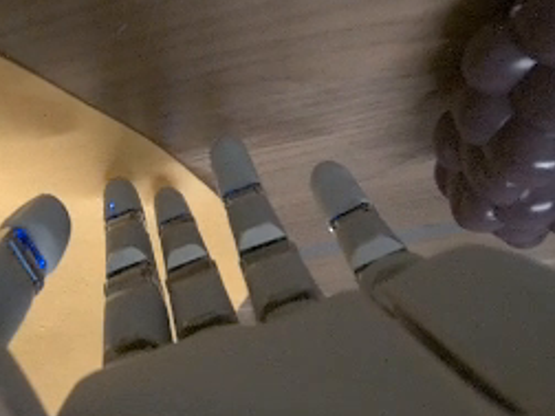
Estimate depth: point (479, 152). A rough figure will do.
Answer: The camera is 20 centimeters from point (479, 152).
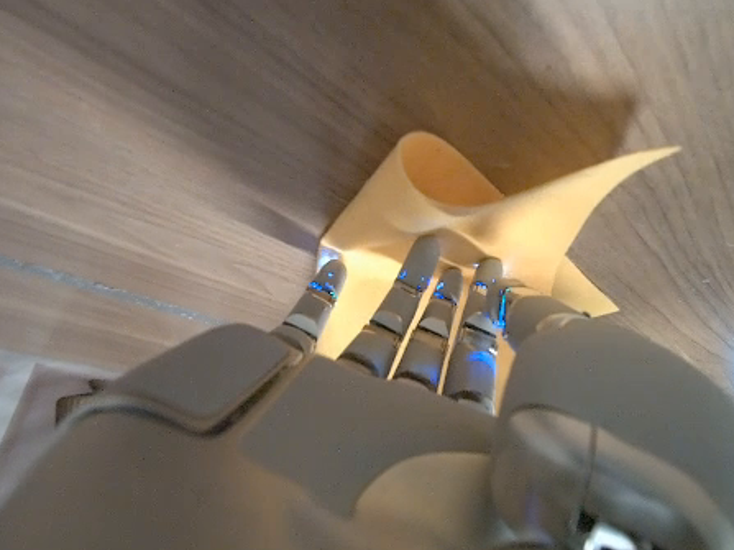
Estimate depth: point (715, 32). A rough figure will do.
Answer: The camera is 8 centimeters from point (715, 32).
